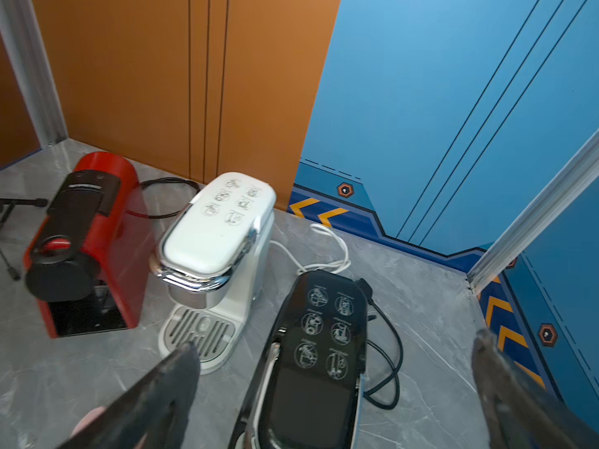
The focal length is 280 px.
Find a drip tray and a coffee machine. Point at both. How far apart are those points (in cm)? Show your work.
Drip tray: pixel (197, 326), depth: about 46.5 cm
Coffee machine: pixel (208, 259), depth: about 31.7 cm
Difference in the image plane: about 16.1 cm
Depth difference = 46.5 - 31.7 = 14.8 cm
Distance = sqrt(difference in the image plane^2 + depth difference^2) = sqrt(16.1^2 + 14.8^2) = 21.9 cm
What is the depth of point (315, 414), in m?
0.24
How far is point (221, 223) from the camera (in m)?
0.35
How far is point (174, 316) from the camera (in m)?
0.47
